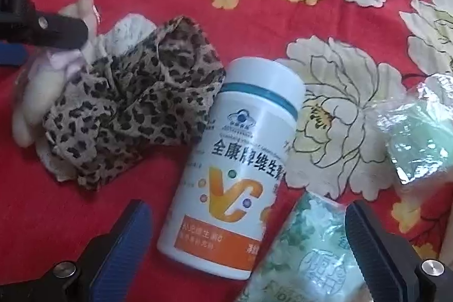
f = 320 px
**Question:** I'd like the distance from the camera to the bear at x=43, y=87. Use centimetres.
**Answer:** Approximately 13.8 cm.

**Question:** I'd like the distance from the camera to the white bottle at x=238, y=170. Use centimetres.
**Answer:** Approximately 14.2 cm.

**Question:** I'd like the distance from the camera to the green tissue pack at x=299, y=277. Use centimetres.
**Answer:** Approximately 13.6 cm.

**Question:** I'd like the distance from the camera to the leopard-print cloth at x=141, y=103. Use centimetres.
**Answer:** Approximately 14.7 cm.

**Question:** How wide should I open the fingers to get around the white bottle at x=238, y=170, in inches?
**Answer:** Close to 1.8 in.

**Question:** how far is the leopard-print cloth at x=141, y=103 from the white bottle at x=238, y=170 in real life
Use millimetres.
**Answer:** Around 57 mm.

